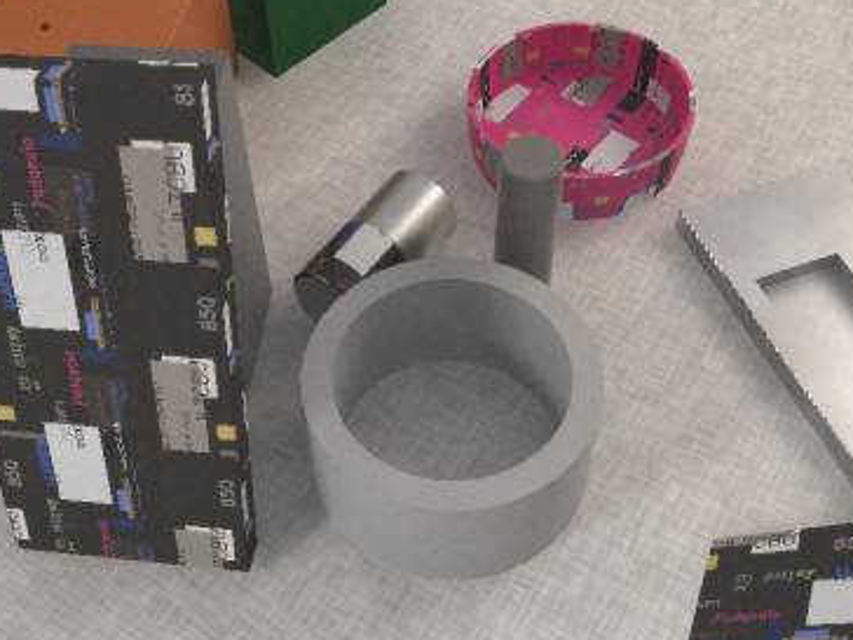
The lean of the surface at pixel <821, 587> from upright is 44°.
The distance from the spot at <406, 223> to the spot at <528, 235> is 5.2cm.
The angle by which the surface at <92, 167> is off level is 73°.
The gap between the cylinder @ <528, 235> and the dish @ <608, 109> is 3.1cm.
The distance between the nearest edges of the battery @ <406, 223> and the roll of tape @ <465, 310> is 0.3cm.
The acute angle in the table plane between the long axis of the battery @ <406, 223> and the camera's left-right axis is 56°.
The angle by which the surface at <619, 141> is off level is 0°.
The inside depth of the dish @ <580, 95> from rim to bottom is 2.5cm.
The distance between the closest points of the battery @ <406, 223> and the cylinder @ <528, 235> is 2.3cm.
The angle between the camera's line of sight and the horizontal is 54°.
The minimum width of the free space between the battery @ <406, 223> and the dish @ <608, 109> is 3.1cm.
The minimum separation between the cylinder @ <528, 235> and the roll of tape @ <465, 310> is 1.2cm.
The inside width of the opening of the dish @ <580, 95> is 8.6cm.
